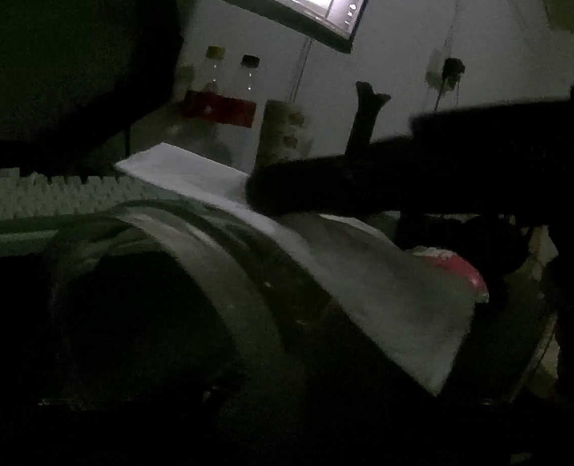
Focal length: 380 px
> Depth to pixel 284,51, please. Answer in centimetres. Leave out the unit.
71.9
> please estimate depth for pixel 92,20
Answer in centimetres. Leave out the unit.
40.9
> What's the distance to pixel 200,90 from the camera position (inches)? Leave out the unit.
23.1
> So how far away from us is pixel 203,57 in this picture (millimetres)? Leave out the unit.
583
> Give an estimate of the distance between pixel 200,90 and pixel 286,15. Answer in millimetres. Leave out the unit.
254
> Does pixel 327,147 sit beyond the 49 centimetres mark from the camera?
Yep.
